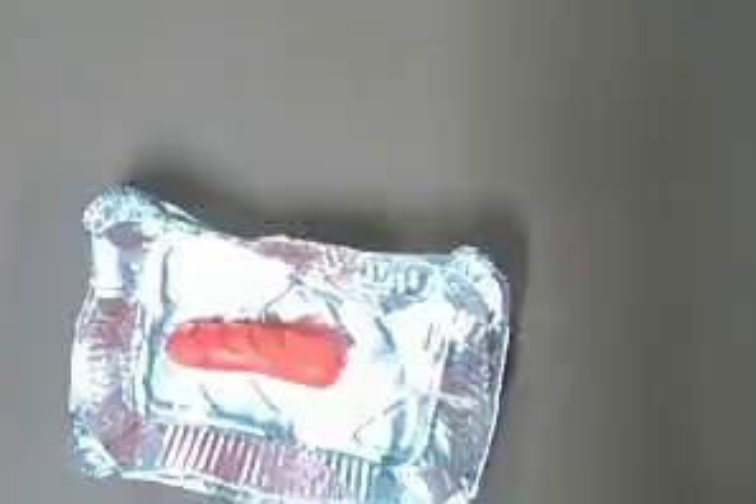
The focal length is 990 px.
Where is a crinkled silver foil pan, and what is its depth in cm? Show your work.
Position in the image: (421, 487)
Edges: (76, 330), (497, 403)
Apparent size = sqrt((497 - 76)^2 + (403 - 330)^2) = 427 px
Real size ≈ 22.0 cm
Depth = focal length * real size / apparent size = 990 * 22.0 / 427 = 51.0 cm
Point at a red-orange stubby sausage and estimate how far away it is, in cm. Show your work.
Position in the image: (258, 352)
Edges: (173, 330), (344, 359)
Apparent size = sqrt((344 - 173)^2 + (359 - 330)^2) = 173 px
Real size ≈ 9.2 cm
Depth = focal length * real size / apparent size = 990 * 9.2 / 173 = 52.6 cm
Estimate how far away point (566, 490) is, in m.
0.563
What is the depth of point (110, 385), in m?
0.523
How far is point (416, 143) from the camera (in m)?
0.523
